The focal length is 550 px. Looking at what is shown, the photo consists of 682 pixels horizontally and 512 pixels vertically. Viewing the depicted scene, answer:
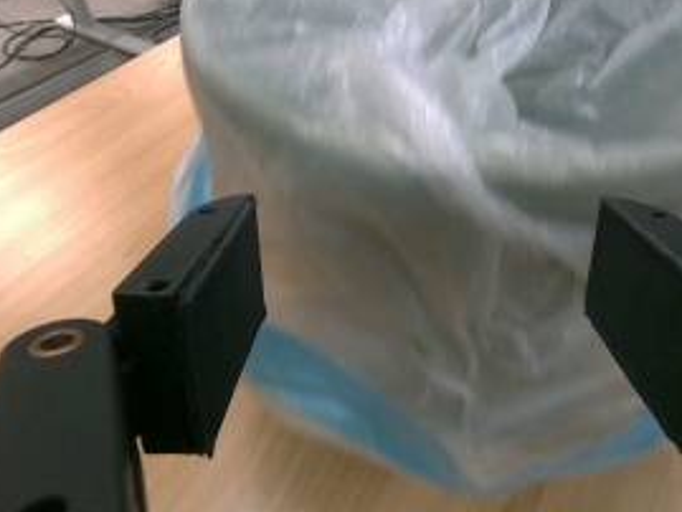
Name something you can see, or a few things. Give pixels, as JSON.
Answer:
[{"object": "bag", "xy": [493, 201]}]

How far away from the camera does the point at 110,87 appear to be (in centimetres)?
55.1

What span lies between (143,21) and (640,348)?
7.524ft

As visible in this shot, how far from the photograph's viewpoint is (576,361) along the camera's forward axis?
165 millimetres

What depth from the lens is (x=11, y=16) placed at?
213.4cm

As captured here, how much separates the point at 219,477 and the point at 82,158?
1.018ft

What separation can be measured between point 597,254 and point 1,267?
1.317ft

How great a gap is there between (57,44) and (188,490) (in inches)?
82.50

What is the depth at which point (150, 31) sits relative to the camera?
2016 mm

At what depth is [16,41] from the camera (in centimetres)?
199.9

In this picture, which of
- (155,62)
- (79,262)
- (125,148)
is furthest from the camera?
(155,62)

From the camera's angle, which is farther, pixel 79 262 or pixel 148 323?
pixel 79 262

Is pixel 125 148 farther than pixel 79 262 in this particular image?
Yes

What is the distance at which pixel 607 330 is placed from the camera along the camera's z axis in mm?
98

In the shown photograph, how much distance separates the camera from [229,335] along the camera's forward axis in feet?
0.307

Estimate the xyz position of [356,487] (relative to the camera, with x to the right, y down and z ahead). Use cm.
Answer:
(0.8, 11.5, 27.3)

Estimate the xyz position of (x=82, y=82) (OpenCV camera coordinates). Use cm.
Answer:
(-80.5, -54.6, 180.0)

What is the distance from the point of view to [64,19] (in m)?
2.048
